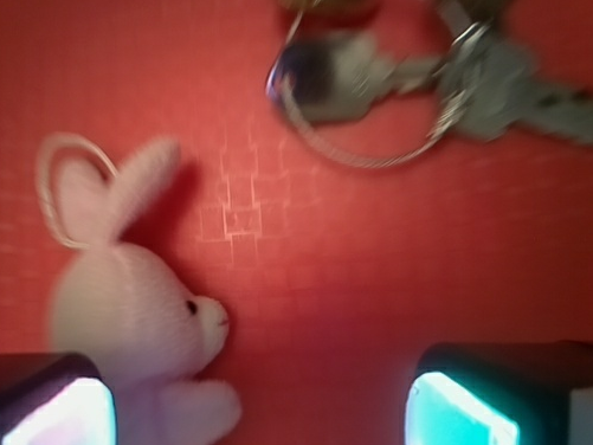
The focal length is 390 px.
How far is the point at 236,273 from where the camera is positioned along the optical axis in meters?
0.107

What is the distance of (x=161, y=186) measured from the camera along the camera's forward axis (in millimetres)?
98

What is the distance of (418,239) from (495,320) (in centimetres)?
2.9

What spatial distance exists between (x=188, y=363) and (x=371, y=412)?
0.172ft

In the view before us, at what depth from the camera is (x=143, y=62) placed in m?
0.111

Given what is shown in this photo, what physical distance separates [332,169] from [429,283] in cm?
4.0

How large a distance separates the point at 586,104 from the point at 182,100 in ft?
0.363

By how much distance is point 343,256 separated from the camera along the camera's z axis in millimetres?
107

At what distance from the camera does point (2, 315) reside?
10.7 cm

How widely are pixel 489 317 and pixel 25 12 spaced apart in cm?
16.6

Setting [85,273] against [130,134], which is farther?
[130,134]

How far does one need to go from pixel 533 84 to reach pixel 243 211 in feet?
0.276

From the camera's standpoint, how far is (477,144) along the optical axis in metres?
0.108

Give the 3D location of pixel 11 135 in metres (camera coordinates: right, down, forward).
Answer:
(-0.088, -0.028, 0.110)

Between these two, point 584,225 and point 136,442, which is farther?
point 584,225

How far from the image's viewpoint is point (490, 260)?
0.107m

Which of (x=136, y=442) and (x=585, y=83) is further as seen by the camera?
(x=585, y=83)

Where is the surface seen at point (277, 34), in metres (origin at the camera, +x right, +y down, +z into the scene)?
(-0.005, -0.053, 0.111)

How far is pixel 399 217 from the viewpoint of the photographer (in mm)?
107

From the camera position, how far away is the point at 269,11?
0.111 m

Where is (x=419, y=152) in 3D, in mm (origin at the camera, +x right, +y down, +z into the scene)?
(32, -18, 105)
